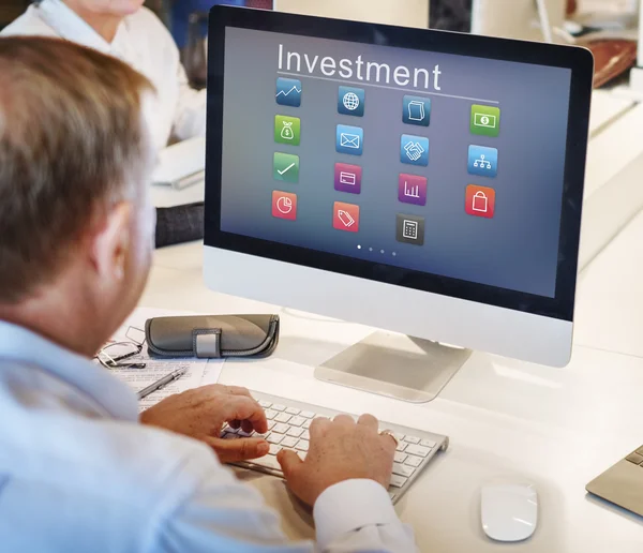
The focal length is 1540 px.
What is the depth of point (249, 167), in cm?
194.1
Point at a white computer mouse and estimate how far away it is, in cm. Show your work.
Position in the image: (509, 511)
Edge pixels: (501, 483), (518, 540)
Size in the image = √((518 - 501)² + (540 - 483)²) = 59 px
Actual size ≈ 6.3 cm
Depth = focal length · actual size / size in the image = 1540 · 6.3 / 59 = 164.4 cm
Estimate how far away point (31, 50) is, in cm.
137.8
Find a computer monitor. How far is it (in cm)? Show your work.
Position in the image: (398, 188)
Edge pixels: (208, 85), (574, 287)
Size in the image = √((574 - 208)² + (287 - 85)²) = 418 px
Actual size ≈ 50.2 cm
Depth = focal length · actual size / size in the image = 1540 · 50.2 / 418 = 184.9 cm
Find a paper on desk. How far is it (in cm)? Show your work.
Position in the image: (161, 365)
Edge pixels: (118, 330), (197, 387)
Size in the image = √((197 - 118)² + (387 - 330)²) = 97 px
Actual size ≈ 12.3 cm
Depth = focal length · actual size / size in the image = 1540 · 12.3 / 97 = 195.3 cm
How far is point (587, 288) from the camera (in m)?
2.27
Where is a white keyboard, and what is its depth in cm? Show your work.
Position in the image: (299, 436)
Edge pixels: (224, 428), (445, 449)
Size in the image = √((445 - 224)² + (449 - 428)²) = 222 px
Actual size ≈ 25.4 cm
Depth = focal length · actual size / size in the image = 1540 · 25.4 / 222 = 176.2 cm
